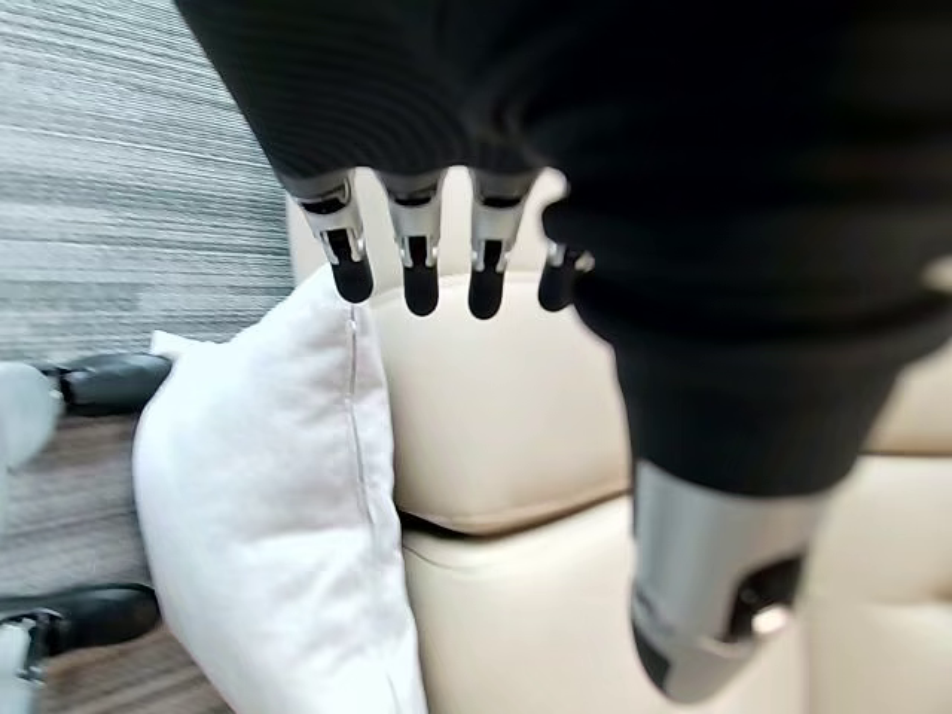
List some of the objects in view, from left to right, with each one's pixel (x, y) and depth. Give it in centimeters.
1. white pillow: [269, 524]; 34.4 cm
2. beige leather sofa: [512, 455]; 41.0 cm

